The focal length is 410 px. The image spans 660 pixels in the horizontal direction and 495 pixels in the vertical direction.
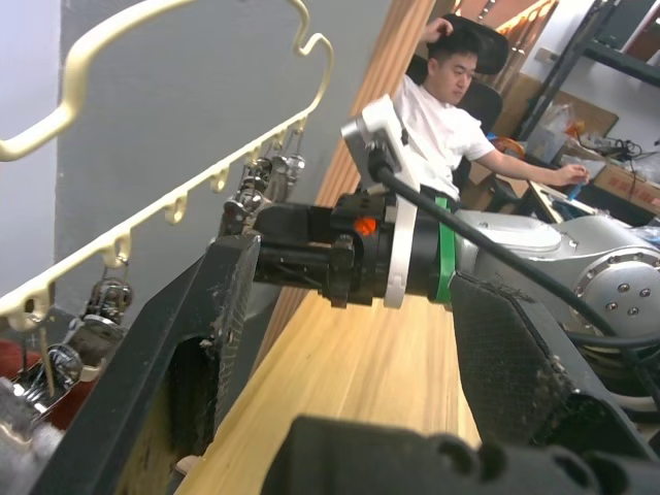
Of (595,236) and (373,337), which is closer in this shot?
(595,236)

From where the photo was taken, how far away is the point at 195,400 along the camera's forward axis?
0.215 ft

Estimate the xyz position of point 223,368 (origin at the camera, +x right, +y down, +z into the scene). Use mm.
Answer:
(-17, 19, 67)

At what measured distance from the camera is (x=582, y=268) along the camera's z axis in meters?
0.219

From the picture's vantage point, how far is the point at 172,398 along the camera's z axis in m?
0.061

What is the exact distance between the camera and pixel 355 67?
50.0 centimetres

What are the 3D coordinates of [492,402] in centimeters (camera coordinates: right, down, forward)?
(3.2, 2.9, 7.8)

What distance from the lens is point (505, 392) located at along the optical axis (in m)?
0.074

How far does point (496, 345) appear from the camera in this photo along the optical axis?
0.080 metres

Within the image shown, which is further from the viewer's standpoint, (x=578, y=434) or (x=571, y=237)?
(x=571, y=237)

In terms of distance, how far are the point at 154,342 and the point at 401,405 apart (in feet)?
1.434

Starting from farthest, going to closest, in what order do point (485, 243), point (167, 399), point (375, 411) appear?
1. point (375, 411)
2. point (485, 243)
3. point (167, 399)

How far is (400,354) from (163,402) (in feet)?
1.657

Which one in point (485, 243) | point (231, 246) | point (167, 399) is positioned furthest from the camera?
point (485, 243)

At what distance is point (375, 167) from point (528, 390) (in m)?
0.137

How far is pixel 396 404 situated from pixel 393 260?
292mm

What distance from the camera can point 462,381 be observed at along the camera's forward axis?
94mm

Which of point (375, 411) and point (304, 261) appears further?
point (375, 411)

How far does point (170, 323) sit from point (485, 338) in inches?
2.43

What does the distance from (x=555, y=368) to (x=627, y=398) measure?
23.8cm

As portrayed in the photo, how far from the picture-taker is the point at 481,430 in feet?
0.266

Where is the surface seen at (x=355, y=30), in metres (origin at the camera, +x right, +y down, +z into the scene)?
(0.032, -0.264, 0.482)

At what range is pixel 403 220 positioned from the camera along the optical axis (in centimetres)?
21.9
